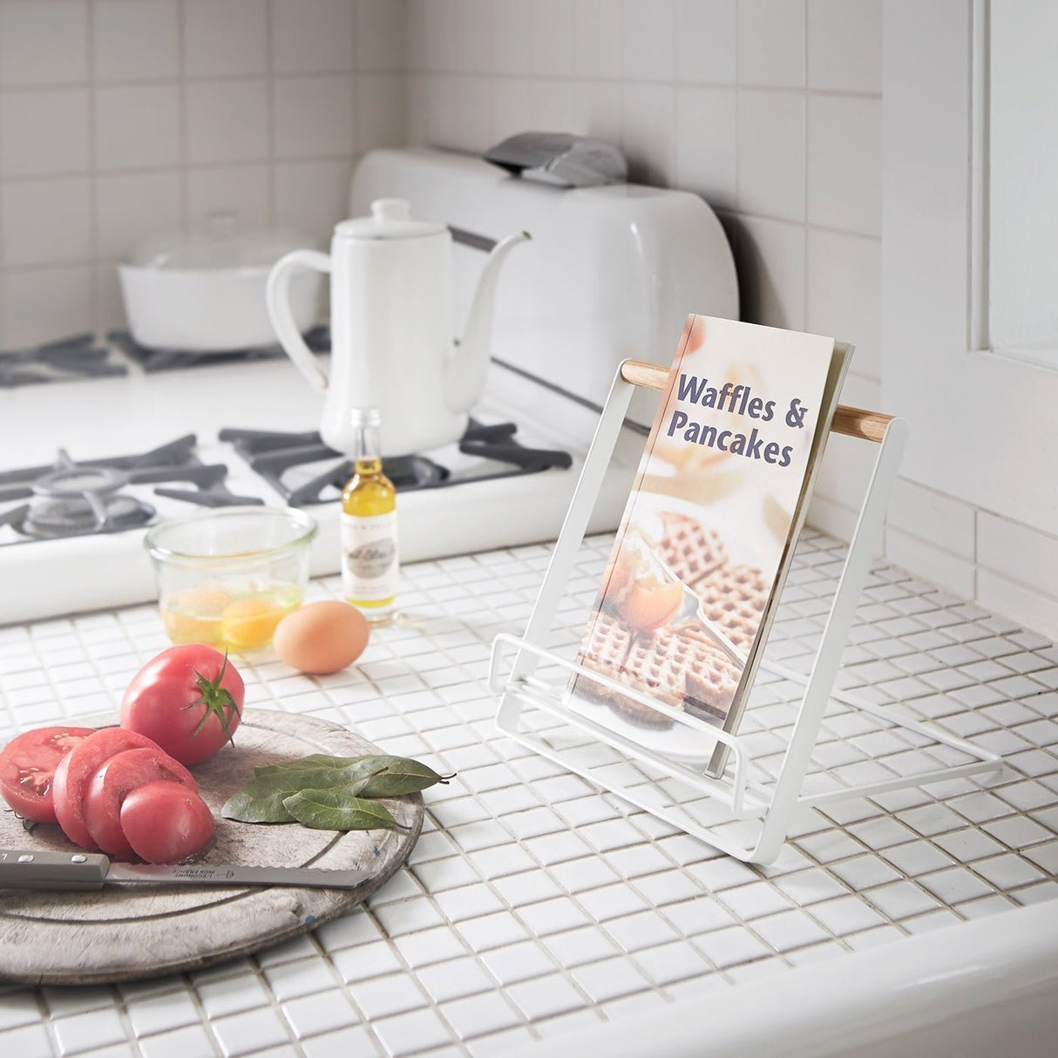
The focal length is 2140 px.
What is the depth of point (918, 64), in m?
1.333
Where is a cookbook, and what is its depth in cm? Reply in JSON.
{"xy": [710, 528], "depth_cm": 112.6}
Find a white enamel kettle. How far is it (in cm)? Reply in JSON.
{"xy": [393, 330], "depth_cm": 152.9}
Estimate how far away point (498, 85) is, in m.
1.933
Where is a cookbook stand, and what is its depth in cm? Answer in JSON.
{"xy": [768, 723], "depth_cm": 123.2}
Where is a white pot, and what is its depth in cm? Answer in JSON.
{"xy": [211, 291], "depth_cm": 190.3}
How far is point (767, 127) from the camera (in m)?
1.517
